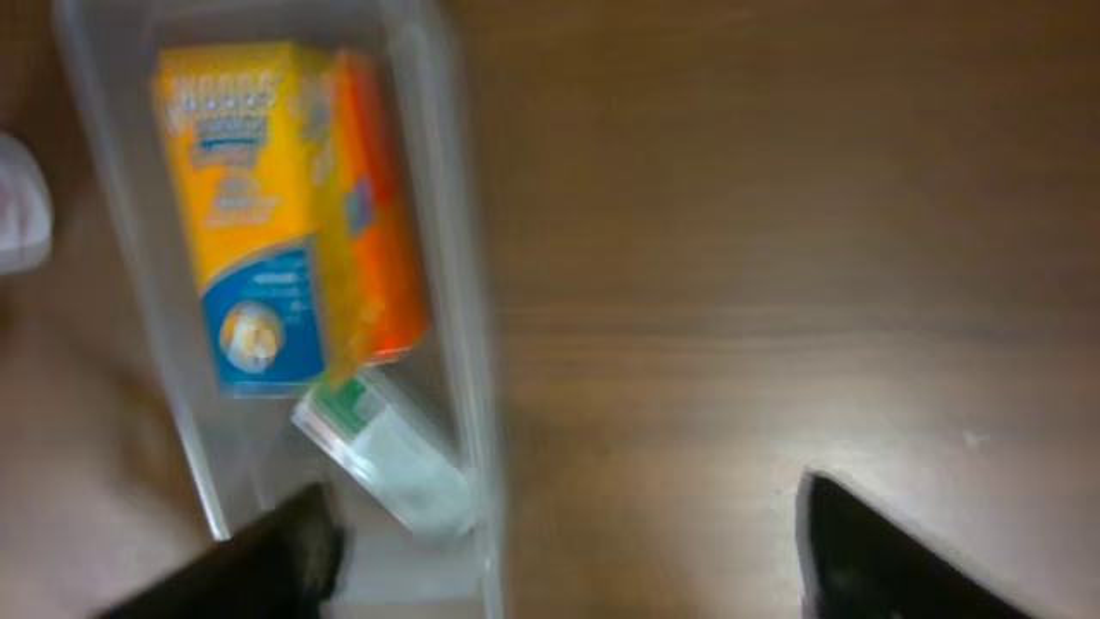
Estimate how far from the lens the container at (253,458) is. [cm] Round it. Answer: I'd estimate 36 cm.
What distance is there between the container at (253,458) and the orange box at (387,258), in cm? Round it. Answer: Straight line: 18 cm.
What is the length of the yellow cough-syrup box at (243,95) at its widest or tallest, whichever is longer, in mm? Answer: 145 mm end to end.
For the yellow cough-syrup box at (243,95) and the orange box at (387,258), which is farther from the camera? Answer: The orange box lies farther out.
